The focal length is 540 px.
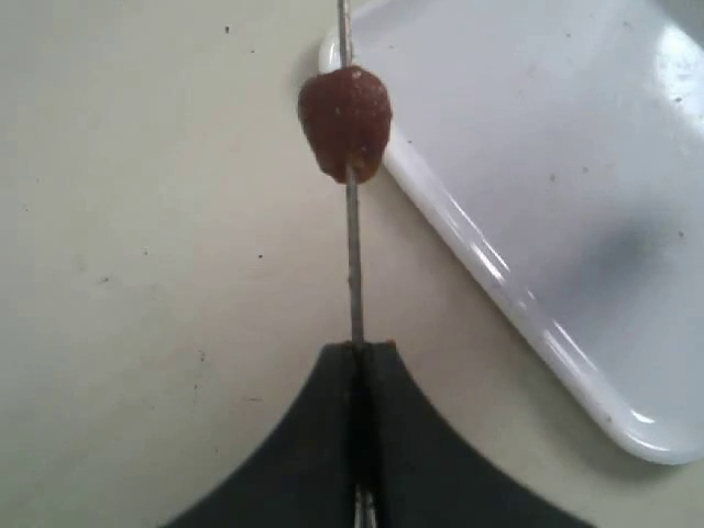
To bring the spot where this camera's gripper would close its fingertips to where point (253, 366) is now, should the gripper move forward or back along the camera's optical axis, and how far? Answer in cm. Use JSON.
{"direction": "forward", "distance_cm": 12.4}

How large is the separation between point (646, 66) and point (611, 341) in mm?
145

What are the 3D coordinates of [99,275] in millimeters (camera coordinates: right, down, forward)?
(-117, 17, 256)

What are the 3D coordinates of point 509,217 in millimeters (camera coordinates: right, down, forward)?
(76, -11, 259)

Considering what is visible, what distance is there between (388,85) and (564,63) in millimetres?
92

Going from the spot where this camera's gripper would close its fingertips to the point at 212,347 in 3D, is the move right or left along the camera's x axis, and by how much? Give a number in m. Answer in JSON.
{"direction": "left", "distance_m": 0.064}

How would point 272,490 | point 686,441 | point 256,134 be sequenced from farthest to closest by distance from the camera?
point 256,134 → point 686,441 → point 272,490

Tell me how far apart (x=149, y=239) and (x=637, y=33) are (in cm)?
27.1

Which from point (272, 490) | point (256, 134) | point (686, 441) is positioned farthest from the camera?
point (256, 134)

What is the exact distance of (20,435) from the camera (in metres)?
0.237

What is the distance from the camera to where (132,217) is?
0.264 m

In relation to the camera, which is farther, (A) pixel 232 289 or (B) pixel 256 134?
(B) pixel 256 134

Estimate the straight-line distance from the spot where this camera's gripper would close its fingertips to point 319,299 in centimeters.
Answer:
13.3

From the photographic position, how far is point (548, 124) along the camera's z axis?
0.273 meters

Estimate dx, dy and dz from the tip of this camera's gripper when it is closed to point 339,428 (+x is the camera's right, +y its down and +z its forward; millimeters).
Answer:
(-3, -3, -38)

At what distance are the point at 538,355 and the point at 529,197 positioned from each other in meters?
0.075

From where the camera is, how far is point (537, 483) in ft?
0.747

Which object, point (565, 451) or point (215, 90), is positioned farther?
point (215, 90)

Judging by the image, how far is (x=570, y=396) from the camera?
0.778 feet

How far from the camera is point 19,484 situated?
231 millimetres

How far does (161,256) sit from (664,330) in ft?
0.761

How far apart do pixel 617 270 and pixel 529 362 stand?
0.060 metres

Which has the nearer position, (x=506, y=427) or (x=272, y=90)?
(x=506, y=427)

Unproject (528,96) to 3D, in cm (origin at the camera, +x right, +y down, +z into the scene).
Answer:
(9.1, -7.3, 27.8)

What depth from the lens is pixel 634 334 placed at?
24.2cm

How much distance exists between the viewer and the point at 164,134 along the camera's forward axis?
0.904 feet

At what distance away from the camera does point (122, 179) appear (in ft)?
0.883
